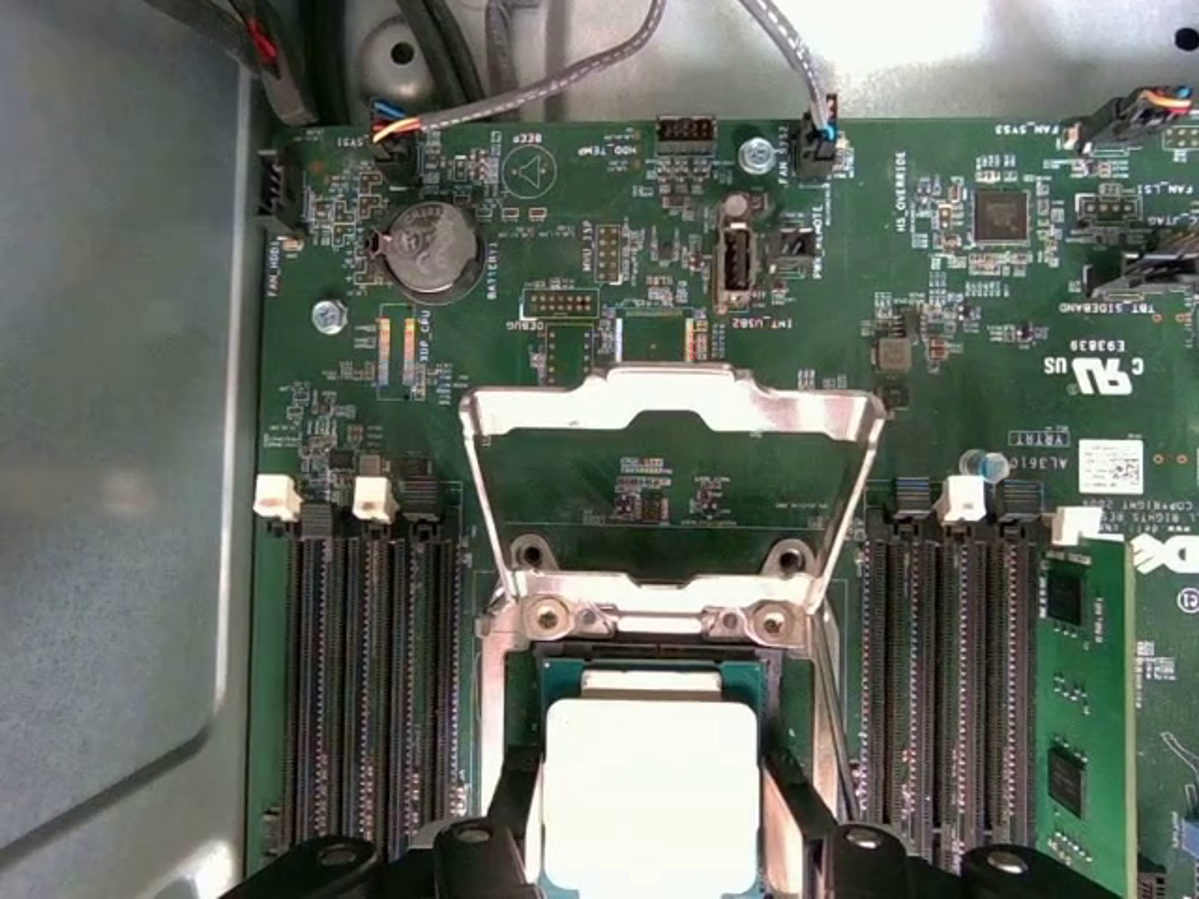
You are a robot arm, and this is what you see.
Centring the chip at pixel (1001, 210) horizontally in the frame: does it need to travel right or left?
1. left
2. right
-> 1. left
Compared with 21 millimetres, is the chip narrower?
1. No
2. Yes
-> 2. Yes
